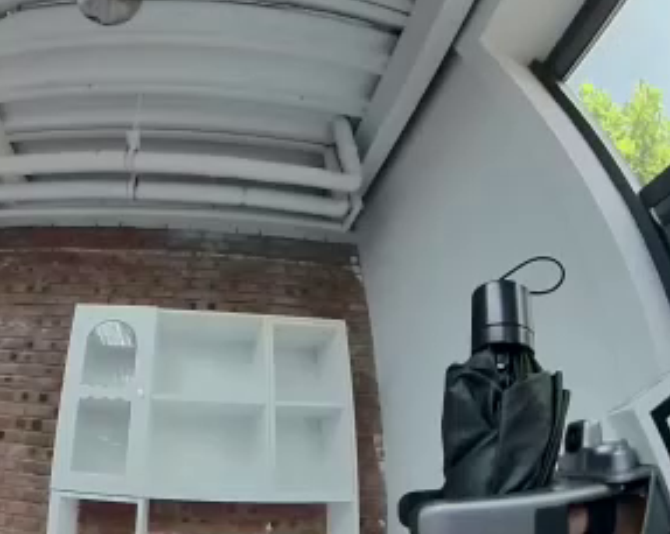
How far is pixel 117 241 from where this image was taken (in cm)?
153.3

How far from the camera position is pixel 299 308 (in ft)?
5.590

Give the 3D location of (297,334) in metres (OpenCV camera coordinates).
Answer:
(-0.134, 0.255, 1.349)

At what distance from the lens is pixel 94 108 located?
143.0 cm

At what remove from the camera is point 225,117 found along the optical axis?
169.6 centimetres

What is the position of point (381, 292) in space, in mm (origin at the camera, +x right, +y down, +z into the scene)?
(228, 121, 1816)

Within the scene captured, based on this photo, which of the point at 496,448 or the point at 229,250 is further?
the point at 229,250

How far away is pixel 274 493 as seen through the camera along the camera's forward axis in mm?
935

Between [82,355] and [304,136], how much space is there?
4.958ft

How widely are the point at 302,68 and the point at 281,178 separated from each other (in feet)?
1.775

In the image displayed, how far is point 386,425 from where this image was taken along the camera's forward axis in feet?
5.125

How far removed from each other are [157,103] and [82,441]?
155.0 cm

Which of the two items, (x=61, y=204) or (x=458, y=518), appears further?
(x=61, y=204)

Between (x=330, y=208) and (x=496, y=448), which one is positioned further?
(x=330, y=208)

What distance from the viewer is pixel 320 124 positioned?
187.2 cm

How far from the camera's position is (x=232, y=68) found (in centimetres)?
150.7

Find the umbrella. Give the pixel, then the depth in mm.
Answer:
(503, 423), 207 mm

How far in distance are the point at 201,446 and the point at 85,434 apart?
45.9 cm
